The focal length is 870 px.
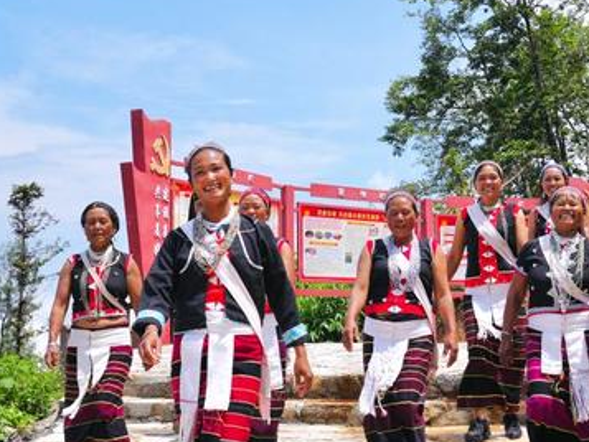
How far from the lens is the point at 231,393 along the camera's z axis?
4.02 metres

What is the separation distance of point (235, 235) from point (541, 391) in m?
1.91

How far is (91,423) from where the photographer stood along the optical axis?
5.87 metres

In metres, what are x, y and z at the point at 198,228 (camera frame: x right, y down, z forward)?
(-0.46, 0.03, 4.23)

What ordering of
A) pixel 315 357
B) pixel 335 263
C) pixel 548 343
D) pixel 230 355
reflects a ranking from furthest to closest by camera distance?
1. pixel 335 263
2. pixel 315 357
3. pixel 548 343
4. pixel 230 355

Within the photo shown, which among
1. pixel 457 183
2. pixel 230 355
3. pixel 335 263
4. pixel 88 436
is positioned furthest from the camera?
pixel 457 183

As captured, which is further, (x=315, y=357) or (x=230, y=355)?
(x=315, y=357)

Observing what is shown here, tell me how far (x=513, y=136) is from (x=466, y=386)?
22878 mm

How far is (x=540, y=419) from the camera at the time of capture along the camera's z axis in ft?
15.4

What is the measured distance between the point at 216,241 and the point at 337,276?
9.10m

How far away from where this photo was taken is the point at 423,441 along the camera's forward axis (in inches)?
197

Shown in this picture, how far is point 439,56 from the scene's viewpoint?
2889 cm

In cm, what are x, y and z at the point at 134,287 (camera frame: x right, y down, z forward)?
(-110, 46, 615)

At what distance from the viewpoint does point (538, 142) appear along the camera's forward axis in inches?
1078

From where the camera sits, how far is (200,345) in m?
4.07

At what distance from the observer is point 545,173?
239 inches

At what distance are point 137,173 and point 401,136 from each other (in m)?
19.2

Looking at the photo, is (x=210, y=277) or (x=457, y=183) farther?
(x=457, y=183)

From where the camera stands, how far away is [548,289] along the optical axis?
191 inches

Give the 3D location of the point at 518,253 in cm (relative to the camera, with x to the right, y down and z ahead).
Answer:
(146, 21, 558)

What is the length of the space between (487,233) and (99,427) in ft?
9.58

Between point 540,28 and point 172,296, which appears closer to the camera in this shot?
point 172,296

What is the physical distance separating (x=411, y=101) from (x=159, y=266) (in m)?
25.8
